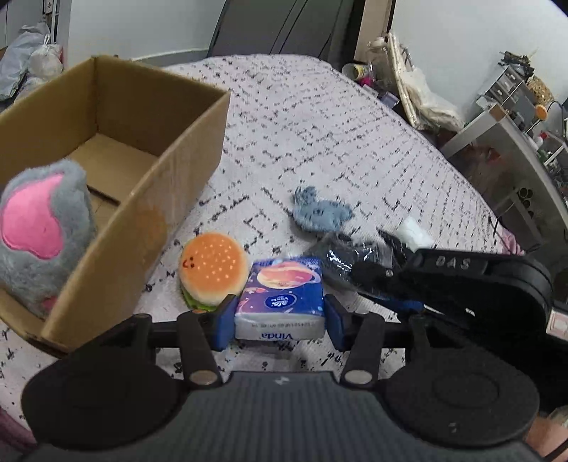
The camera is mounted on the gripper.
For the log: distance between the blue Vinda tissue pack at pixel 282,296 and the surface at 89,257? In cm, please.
Looks like 10.0 cm.
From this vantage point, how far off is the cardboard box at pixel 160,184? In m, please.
Maybe 0.125 m.
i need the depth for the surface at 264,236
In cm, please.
Looks like 23.8 cm.
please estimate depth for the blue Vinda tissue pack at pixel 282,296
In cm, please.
The camera is 14.4 cm from the blue Vinda tissue pack at pixel 282,296.
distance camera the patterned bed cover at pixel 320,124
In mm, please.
379 mm.
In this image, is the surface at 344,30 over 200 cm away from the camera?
no
